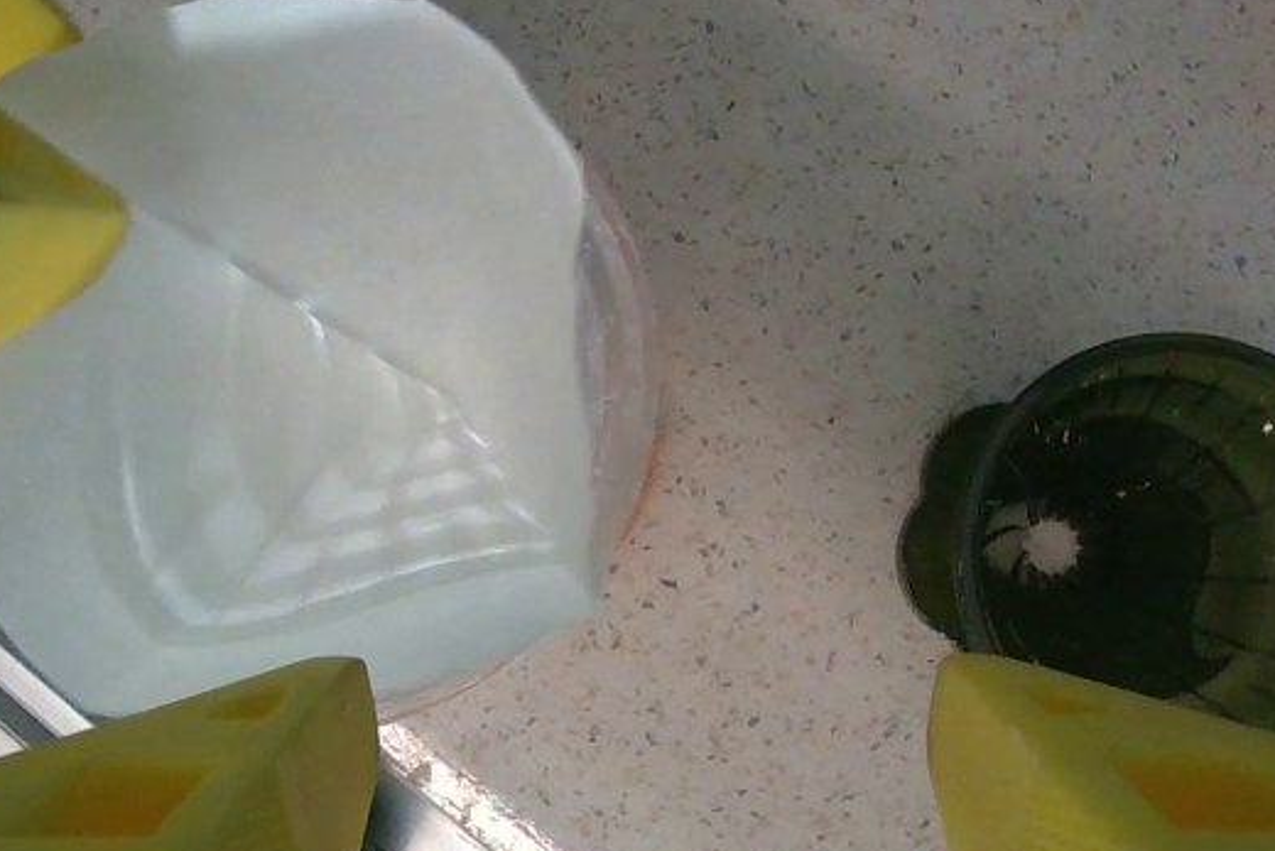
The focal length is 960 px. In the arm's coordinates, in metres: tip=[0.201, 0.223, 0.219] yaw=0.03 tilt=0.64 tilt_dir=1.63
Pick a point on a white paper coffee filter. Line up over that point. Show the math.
White paper coffee filter: pixel (297, 437)
Where the gripper would land: (665, 584)
Error right in the image ≈ -0.053 m
Error up in the image ≈ 0.032 m
Image right, in the arm's axes = (cos(yaw), sin(yaw)) = (cos(0.03), sin(0.03)) = (1.000, 0.030)
Image up, in the arm's axes = (-sin(yaw), cos(yaw)) = (-0.030, 1.000)
Move = error right × image right + error up × image up = -0.053 × (1.000, 0.030) + 0.032 × (-0.030, 1.000) = (-0.054, 0.030) m
Goal = tip + move = (0.201, 0.223) + (-0.054, 0.030) = (0.147, 0.253) m
Length of the move = √((-0.054)² + 0.030²) = 0.062 m
Lined up already (within 0.02 m)? 0.062 ≥ 0.02, so no
